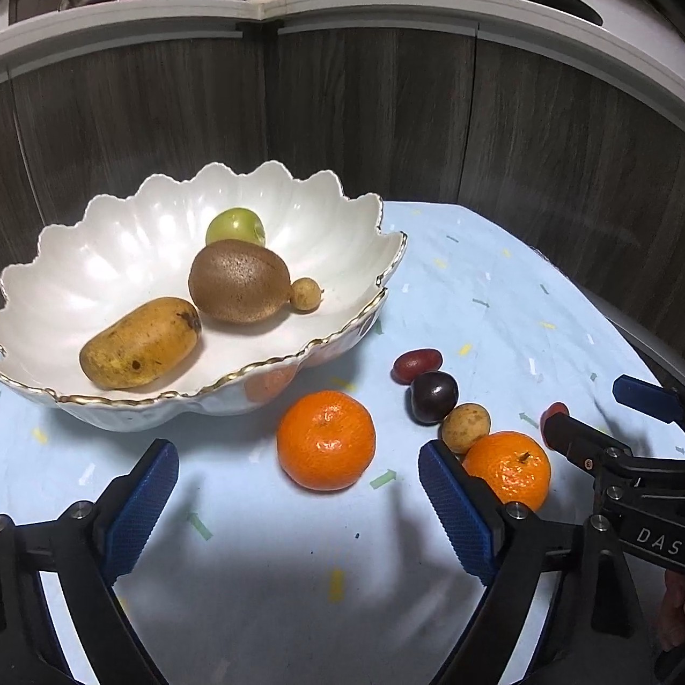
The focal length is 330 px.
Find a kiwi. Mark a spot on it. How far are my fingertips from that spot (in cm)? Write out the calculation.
Where the fingertips would meet: at (296, 438), depth ~ 13.1 cm
Kiwi: at (239, 281), depth ~ 18.2 cm
Forward = object depth - fingertip depth = 18.2 - 13.1 = 5.1 cm
Right of the fingertips ~ -3.3 cm
Down from the fingertips ~ -7.5 cm
Straight-line distance = sqrt(forward**2 + right**2 + down**2) = sqrt(5.1**2 + (-3.3)**2 + (-7.5)**2) = 9.7 cm
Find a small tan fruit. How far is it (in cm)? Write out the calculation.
Position in the image: (304, 294)
Edge pixels: (304, 312), (308, 278)
Apparent size = sqrt((308 - 304)**2 + (312 - 278)**2) = 34 px
Real size ~ 2.3 cm
Distance from the camera = focal length * real size / apparent size = 330 * 2.3 / 34 = 22.3 cm
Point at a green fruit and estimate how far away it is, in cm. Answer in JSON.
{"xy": [235, 228], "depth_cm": 23.1}
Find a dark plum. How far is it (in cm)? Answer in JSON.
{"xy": [433, 398], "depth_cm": 15.8}
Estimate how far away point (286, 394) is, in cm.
18.4
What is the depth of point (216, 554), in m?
0.123
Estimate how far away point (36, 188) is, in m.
0.285
